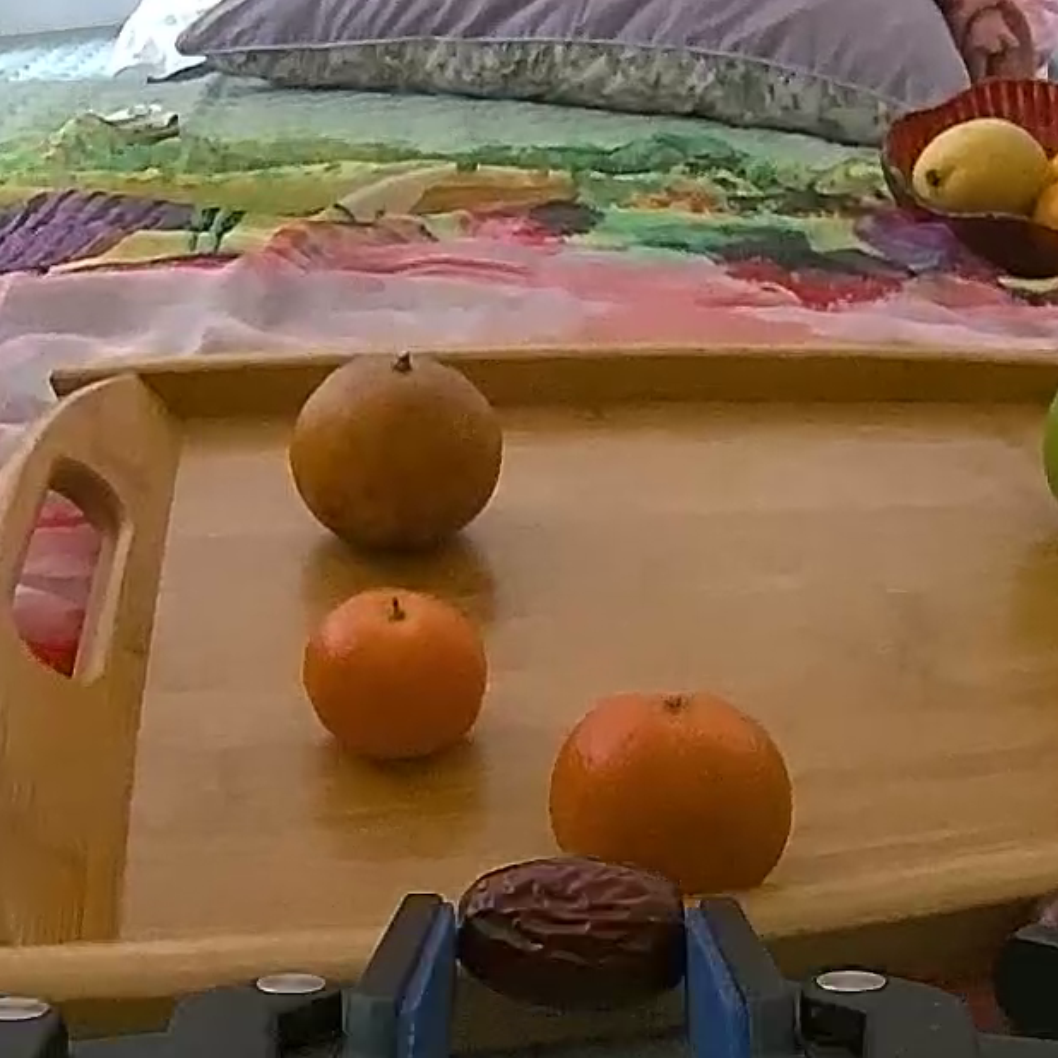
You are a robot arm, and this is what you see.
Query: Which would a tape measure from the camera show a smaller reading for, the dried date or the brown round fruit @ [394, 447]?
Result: The dried date
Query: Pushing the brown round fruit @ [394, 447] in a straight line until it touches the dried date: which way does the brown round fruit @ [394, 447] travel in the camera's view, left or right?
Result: Right
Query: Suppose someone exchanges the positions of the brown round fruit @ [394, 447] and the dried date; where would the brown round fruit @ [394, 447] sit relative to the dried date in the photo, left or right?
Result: Right
